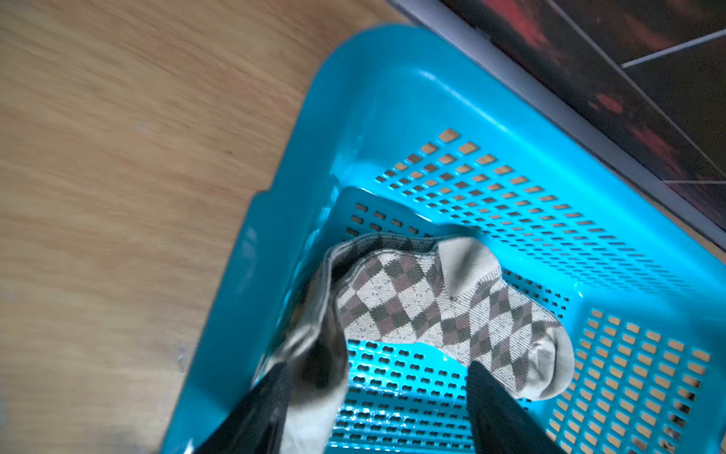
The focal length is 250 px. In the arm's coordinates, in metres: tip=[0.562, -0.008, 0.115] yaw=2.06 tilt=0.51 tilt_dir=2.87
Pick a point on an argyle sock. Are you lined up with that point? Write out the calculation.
Argyle sock: pixel (427, 290)
Going straight down, the gripper lands at: (336, 316)
Offset right in the picture: about 0.075 m
Offset up in the picture: about -0.004 m
Picture right, in the arm's axes = (cos(yaw), sin(yaw)) = (cos(2.06), sin(2.06)) = (-0.470, 0.883)
Picture up, in the arm's axes = (-sin(yaw), cos(yaw)) = (-0.883, -0.470)
Move = offset right * picture right + offset up * picture up = 0.075 * (-0.470, 0.883) + (-0.004) * (-0.883, -0.470) = (-0.032, 0.068) m
Target = tip + move = (0.562, -0.008) + (-0.032, 0.068) = (0.530, 0.060) m
Length of the move = sqrt((-0.032)^2 + 0.068^2) = 0.075 m
Lined up (within 0.02 m)? 0.075 >= 0.02, so no
